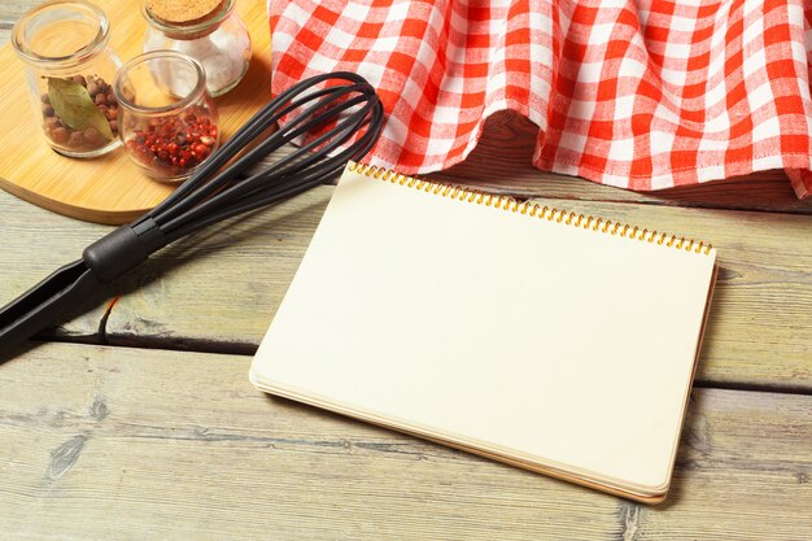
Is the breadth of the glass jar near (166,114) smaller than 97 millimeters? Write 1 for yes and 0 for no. 1
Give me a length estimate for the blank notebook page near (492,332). 211 millimeters
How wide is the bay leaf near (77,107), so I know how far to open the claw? 22 millimeters
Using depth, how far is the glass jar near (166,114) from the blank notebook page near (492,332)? 219 millimeters
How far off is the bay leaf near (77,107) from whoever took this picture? 833 millimeters
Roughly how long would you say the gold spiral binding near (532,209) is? 203 millimeters
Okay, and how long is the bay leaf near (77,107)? 48 millimeters
